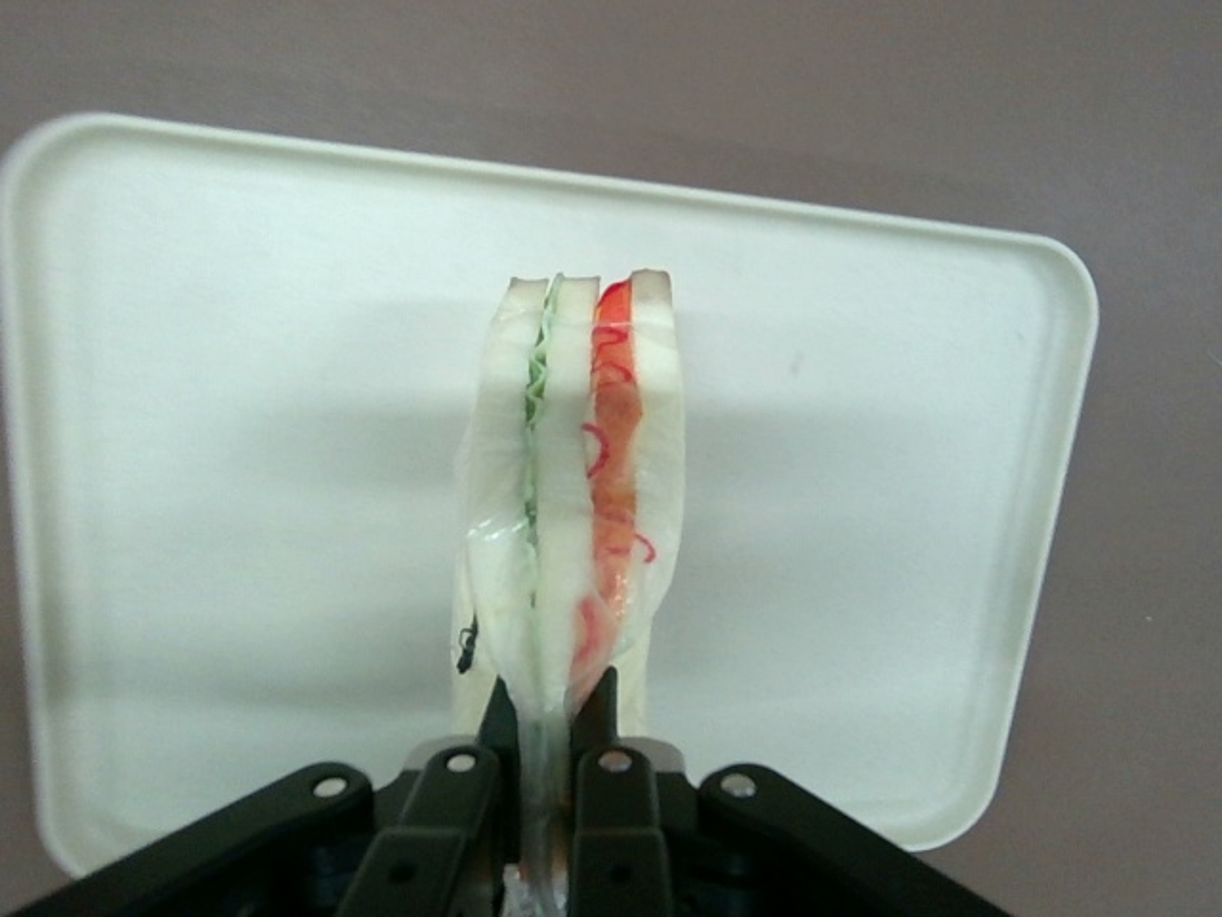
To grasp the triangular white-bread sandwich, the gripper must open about 1.6 inches.
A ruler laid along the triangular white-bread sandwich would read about 3.4 inches.
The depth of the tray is 9.4 inches.
